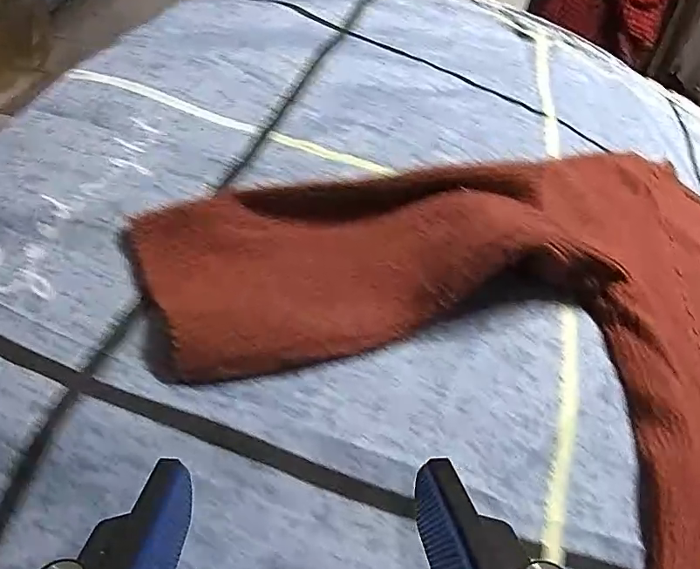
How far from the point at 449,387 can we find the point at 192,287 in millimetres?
95

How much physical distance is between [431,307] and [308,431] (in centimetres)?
6.7

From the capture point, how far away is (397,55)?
1.162ft

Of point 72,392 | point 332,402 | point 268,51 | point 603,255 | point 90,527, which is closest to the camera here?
point 90,527

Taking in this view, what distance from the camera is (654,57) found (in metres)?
1.064

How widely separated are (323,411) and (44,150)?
0.542 ft

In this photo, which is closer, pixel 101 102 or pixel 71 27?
pixel 101 102

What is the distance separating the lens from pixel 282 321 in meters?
0.176

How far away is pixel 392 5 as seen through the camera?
1.359 feet

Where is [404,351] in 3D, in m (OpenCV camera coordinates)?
(0.019, 0.024, 0.190)

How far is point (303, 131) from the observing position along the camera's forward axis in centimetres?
26.1

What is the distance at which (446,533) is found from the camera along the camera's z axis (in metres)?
0.091

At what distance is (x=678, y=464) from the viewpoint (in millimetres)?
182

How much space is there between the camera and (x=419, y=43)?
38.4 cm

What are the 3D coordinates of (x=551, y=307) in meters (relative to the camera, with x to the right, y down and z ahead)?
(0.090, 0.009, 0.228)

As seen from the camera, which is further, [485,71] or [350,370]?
[485,71]

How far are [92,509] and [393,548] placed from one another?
0.086m

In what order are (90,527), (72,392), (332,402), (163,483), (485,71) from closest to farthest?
(163,483), (90,527), (72,392), (332,402), (485,71)

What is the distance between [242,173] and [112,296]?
8.6cm

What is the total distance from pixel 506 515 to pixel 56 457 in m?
0.140

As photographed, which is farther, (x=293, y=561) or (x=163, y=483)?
(x=293, y=561)

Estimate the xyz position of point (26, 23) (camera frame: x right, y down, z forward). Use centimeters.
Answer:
(-18.5, -16.1, 24.8)

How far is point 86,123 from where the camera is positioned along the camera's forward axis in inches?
8.74
